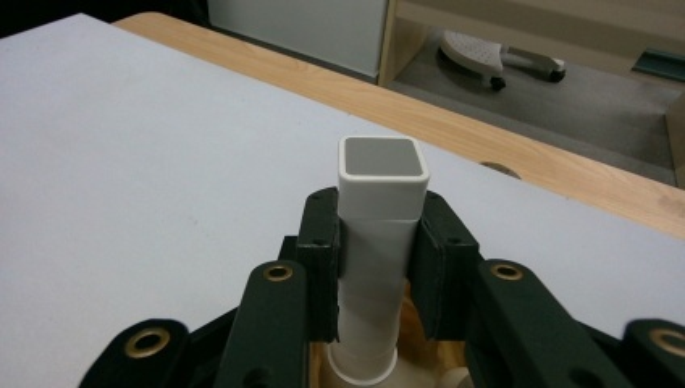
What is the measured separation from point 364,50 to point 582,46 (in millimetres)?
737

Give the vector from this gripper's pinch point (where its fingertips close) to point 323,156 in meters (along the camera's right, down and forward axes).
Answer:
(-0.024, -0.038, 0.184)

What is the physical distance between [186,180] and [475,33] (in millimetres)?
1220

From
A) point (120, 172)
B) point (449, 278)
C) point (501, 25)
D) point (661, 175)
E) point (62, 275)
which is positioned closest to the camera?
point (449, 278)

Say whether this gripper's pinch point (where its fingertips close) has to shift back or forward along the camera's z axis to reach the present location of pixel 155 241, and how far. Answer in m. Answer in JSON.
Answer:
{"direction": "forward", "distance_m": 0.117}

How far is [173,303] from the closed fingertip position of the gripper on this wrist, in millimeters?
150

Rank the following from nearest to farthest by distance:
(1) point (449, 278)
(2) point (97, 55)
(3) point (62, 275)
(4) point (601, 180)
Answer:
(1) point (449, 278)
(3) point (62, 275)
(4) point (601, 180)
(2) point (97, 55)

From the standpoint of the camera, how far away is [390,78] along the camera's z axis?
5.076 ft

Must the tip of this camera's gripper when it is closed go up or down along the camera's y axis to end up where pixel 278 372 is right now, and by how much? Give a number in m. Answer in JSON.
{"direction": "down", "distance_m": 0.017}

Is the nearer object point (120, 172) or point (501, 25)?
point (120, 172)

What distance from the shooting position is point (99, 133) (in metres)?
0.301

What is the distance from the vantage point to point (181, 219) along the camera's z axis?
243 millimetres

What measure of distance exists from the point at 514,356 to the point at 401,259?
41 mm

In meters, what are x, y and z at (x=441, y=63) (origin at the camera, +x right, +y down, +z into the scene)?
(0.497, -0.644, 1.740)

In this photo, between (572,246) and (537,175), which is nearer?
(572,246)

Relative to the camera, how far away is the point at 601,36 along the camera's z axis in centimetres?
102.5

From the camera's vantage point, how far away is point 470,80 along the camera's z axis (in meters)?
1.649

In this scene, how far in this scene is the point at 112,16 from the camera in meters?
1.177

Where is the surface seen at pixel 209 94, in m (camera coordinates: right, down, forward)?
(-0.132, -0.099, 0.350)

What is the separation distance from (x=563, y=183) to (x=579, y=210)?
0.057 meters

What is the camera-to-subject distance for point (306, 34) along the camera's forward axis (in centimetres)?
147.2

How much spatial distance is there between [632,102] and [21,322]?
211.8 cm

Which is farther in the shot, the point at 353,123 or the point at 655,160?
the point at 655,160

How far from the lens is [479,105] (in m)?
1.503

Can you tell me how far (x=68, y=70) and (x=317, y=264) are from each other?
1.423 ft

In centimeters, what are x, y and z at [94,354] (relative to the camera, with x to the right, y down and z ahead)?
(-12.8, 8.3, 18.0)

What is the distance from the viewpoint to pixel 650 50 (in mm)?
987
